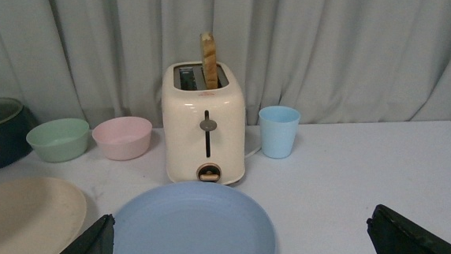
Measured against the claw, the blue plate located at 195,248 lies left.
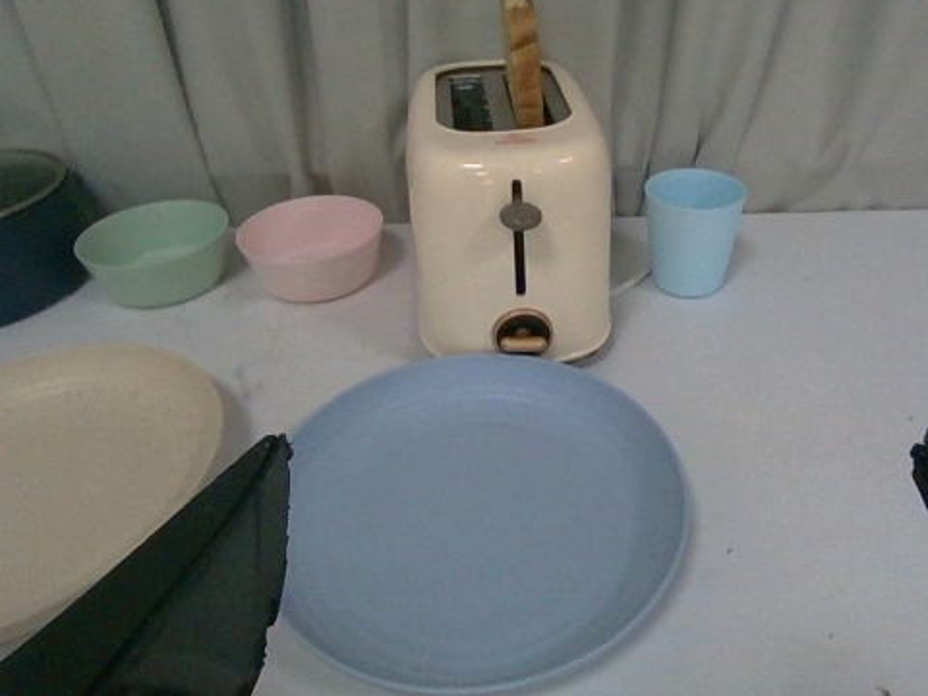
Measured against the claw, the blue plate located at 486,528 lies left.
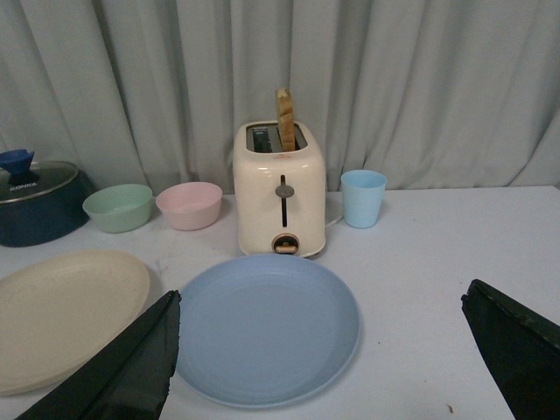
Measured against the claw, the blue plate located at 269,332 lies left.
